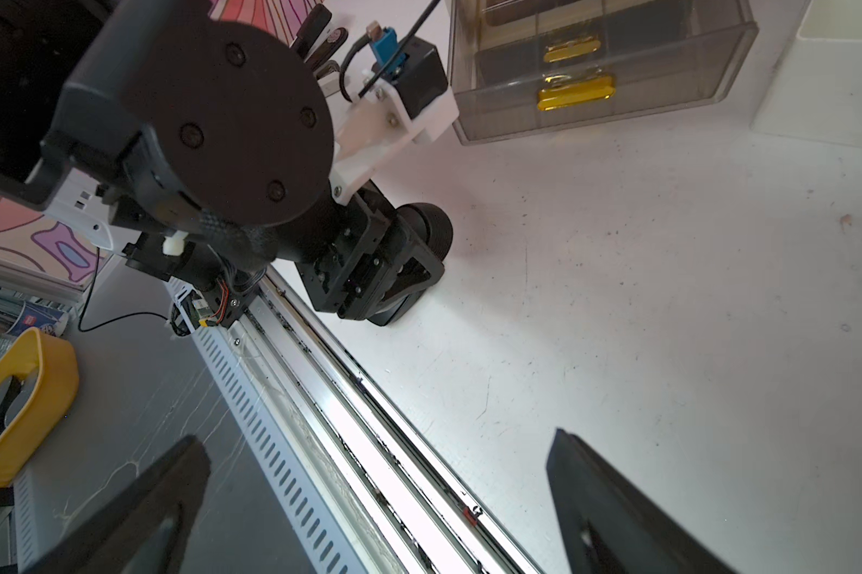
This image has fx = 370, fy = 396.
Alignment to the gold handle at pixel (590, 90), two components please: lateral and vertical. Answer: 150 millimeters to the right and 64 millimeters up.
What's the approach-axis offset to the gold handle at pixel (590, 90) from the fingertips? Answer: 228 millimeters more.
